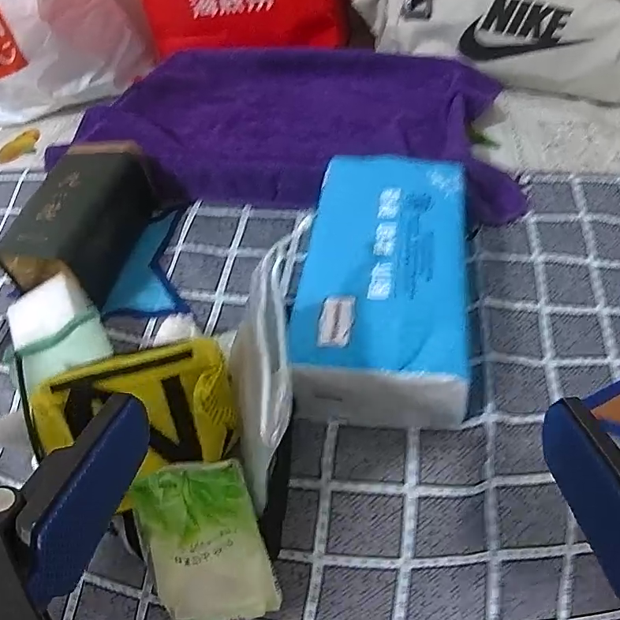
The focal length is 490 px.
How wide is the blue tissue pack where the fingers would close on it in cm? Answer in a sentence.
The span of the blue tissue pack from edge to edge is 8.5 centimeters.
